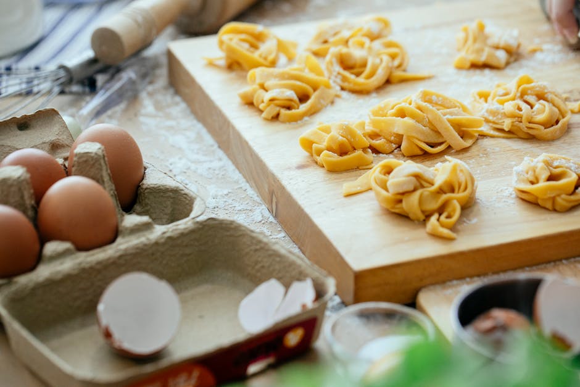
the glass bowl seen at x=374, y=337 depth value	56.2 cm.
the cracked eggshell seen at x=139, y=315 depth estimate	56.6 cm.
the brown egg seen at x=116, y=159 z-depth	67.2 cm.
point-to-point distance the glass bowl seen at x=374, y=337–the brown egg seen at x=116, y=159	20.9 cm.
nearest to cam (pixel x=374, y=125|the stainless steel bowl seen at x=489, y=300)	The stainless steel bowl seen at x=489, y=300.
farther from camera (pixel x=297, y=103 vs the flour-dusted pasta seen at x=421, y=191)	Pixel x=297, y=103.
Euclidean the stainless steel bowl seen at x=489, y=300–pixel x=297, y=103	31.6 cm.
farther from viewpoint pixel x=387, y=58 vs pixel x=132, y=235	Pixel x=387, y=58.
